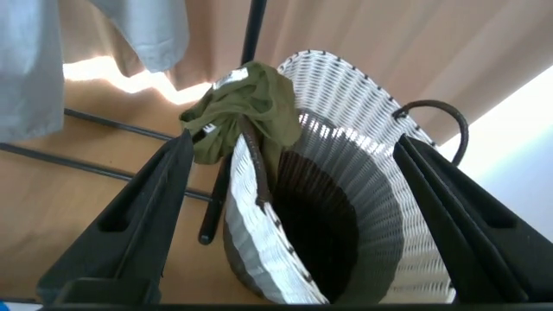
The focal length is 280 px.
estimated depth of the spot at pixel 127,154 (centimeters) ... 77
the spot at pixel 89,94 depth (centimeters) ... 82
range to the spot at pixel 165,118 (centimeters) ... 85
d(the spot at pixel 127,154, the spot at pixel 210,195) (centimeters) ... 25
farther from camera (the spot at pixel 222,291 vs the spot at pixel 119,104) ... spot at pixel 119,104
lens-to-spot at pixel 130,61 distance (centimeters) ... 87
the spot at pixel 210,195 camera depth (centimeters) ... 77
